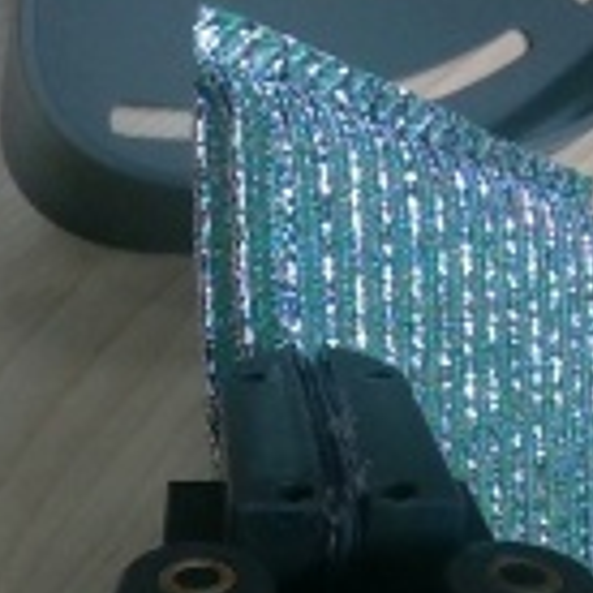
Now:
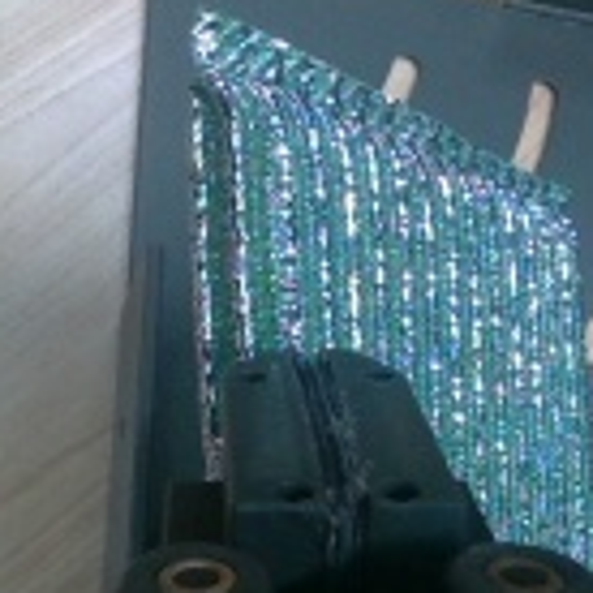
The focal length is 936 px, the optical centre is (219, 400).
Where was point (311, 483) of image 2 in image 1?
on the gripper
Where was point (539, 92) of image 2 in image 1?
out of view
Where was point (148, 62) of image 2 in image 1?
out of view
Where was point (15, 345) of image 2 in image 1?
out of view
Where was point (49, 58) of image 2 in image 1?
out of view
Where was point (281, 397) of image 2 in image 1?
on the gripper
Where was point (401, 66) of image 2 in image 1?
out of view
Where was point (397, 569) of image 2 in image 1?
on the gripper
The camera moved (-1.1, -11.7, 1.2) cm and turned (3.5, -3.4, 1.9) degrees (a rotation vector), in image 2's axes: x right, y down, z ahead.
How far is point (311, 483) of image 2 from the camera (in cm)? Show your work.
Same point in image 1: it moves with the camera, so can't triangulate
Estimated depth ≈ 8.6 cm
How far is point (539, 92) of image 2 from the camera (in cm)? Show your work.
Same point in image 1: out of view, so can't triangulate
Estimated depth ≈ 25.5 cm
